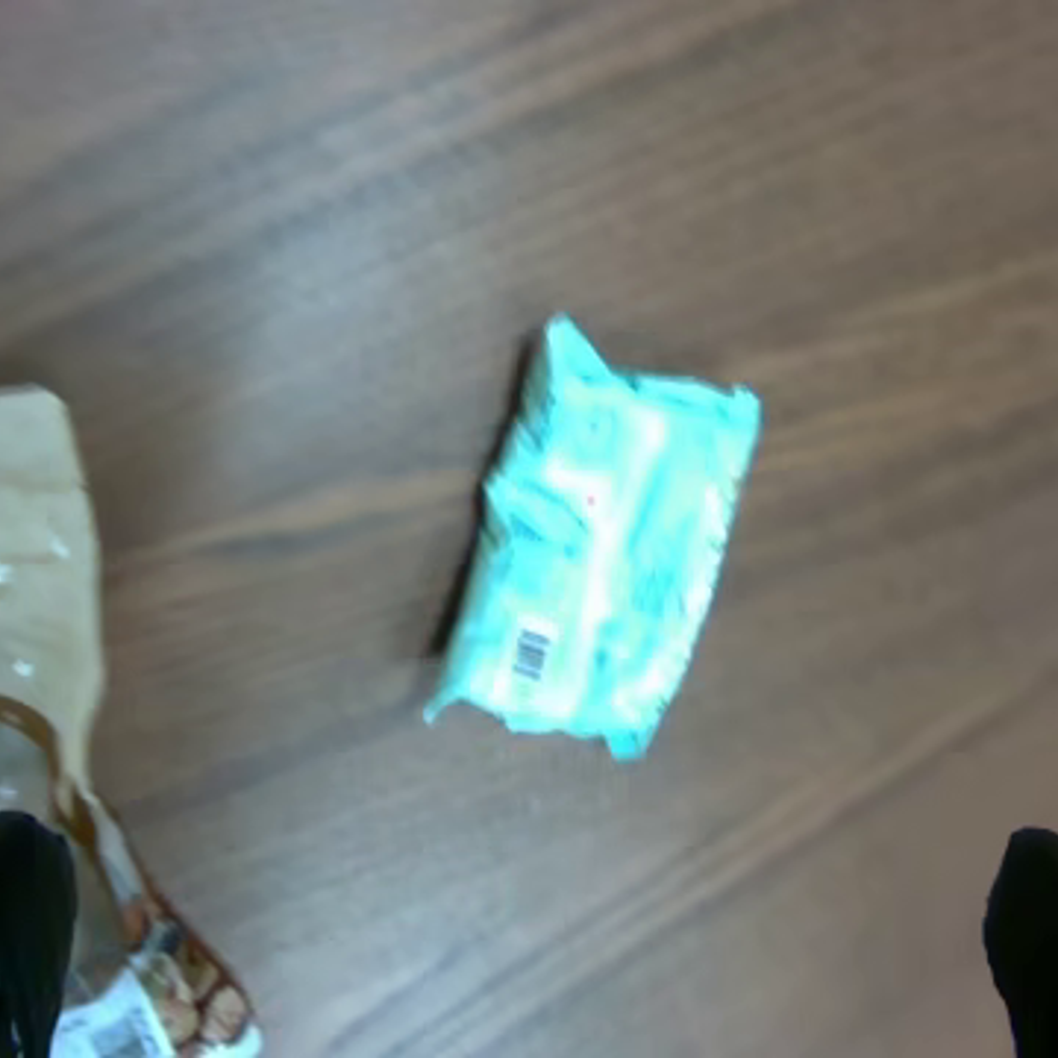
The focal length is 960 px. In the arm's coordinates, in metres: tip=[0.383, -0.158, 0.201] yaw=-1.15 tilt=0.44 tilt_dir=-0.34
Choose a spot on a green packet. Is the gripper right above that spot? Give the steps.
Green packet: at (612, 489)
Where the gripper would land: (303, 549)
Gap right in the picture: about 0.090 m
Gap up in the picture: about 0.019 m
Picture right, in the arm's axes = (cos(yaw), sin(yaw)) = (cos(-1.15), sin(-1.15)) = (0.408, -0.913)
Picture up, in the arm's axes = (-sin(yaw), cos(yaw)) = (0.913, 0.408)
Move = gap right * picture right + gap up * picture up = 0.090 * (0.408, -0.913) + 0.019 * (0.913, 0.408) = (0.054, -0.074) m
New position = tip + move = (0.383, -0.158) + (0.054, -0.074) = (0.437, -0.232) m
Distance to move = sqrt(0.054^2 + (-0.074)^2) = 0.092 m
Lined up (within 0.02 m)? 0.092 >= 0.02, so no
